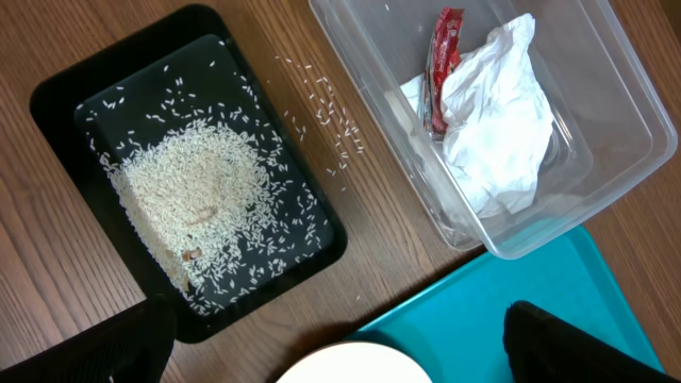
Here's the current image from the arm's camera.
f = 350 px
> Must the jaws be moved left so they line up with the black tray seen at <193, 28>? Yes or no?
yes
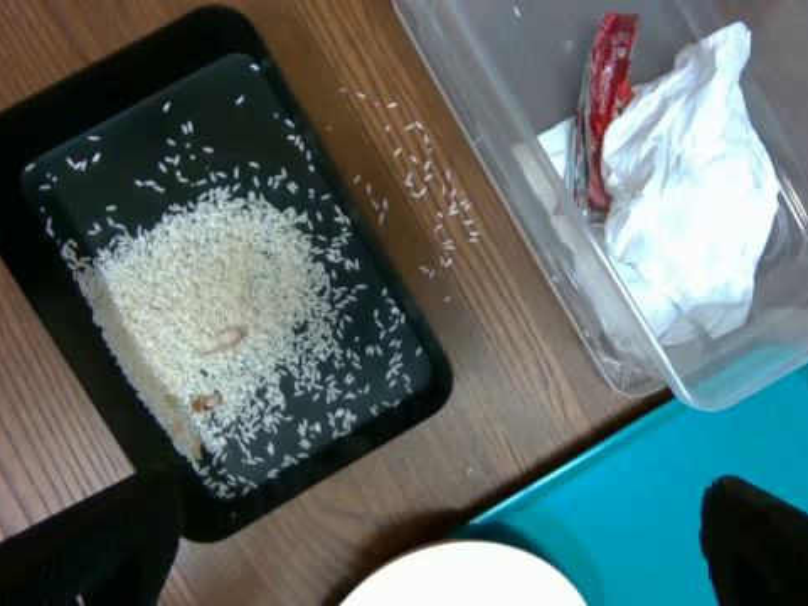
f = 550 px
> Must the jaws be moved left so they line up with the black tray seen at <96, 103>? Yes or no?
yes
